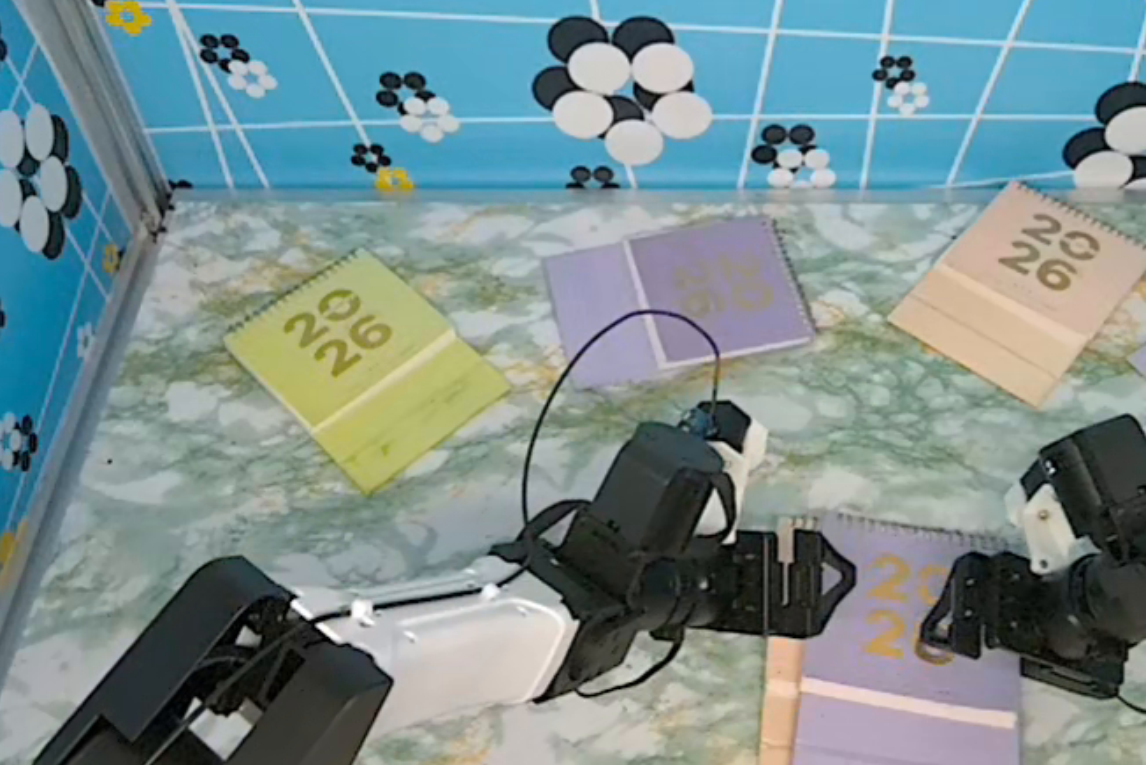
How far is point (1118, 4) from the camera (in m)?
1.11
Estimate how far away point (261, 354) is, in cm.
110.9
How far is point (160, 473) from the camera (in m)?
1.04
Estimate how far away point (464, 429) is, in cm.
106.9
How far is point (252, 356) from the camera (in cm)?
110.8
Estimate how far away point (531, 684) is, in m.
0.65
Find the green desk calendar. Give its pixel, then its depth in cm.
(371, 371), 109.4 cm
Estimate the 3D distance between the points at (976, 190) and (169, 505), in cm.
76.9
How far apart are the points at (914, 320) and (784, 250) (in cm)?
13.6
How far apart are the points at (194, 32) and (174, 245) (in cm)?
20.1
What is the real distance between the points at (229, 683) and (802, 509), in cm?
55.9
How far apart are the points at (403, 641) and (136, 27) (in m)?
0.78
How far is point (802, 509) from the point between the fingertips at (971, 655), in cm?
17.2
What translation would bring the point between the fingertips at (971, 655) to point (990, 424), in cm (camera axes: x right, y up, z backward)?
5.0, 15.0, -15.4
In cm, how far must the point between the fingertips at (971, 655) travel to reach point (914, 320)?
32.4
